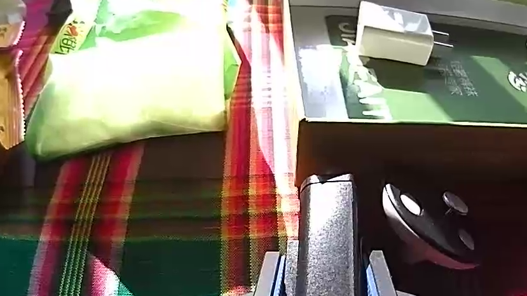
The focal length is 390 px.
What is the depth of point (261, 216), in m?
0.143
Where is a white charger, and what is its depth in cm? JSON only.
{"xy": [395, 32], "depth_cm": 19.6}
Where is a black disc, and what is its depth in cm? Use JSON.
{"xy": [426, 223], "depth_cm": 12.0}
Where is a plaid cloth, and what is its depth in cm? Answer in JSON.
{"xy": [99, 239], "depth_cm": 12.9}
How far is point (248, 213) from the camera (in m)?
0.143
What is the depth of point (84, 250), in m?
0.125
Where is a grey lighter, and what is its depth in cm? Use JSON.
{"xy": [327, 271], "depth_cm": 10.6}
